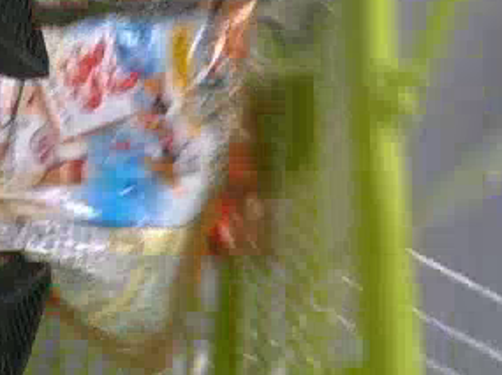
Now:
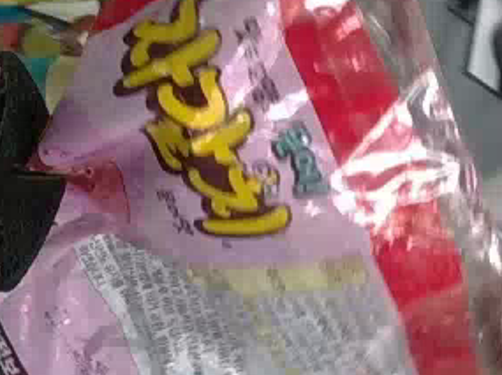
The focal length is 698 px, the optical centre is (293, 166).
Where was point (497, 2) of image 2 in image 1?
out of view
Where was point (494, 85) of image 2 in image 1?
out of view
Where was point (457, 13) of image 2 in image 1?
out of view
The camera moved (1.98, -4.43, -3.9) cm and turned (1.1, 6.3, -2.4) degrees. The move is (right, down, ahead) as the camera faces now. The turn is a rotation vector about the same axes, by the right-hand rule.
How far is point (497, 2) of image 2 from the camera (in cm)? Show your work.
Match in image 1: out of view, so can't triangulate
Estimated depth ≈ 215.9 cm
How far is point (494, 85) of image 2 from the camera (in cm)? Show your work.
Match in image 1: out of view, so can't triangulate
Estimated depth ≈ 199.2 cm
